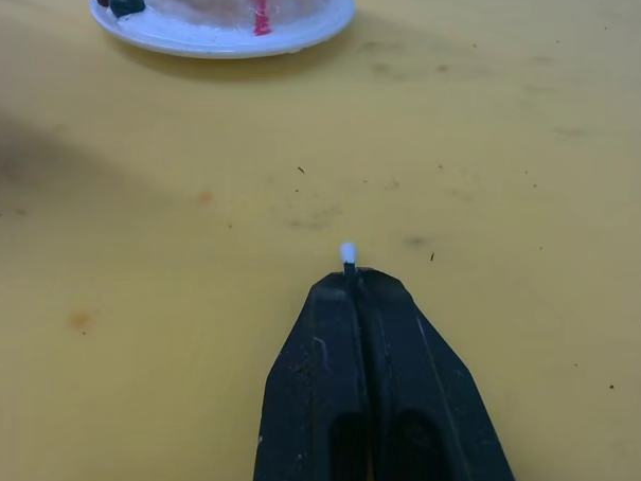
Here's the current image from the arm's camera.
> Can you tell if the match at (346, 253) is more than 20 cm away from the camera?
no
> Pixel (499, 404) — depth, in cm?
8.7
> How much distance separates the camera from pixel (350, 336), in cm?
7.0
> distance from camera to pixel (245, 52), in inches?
6.4
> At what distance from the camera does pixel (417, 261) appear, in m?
0.113
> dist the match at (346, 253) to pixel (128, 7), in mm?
149
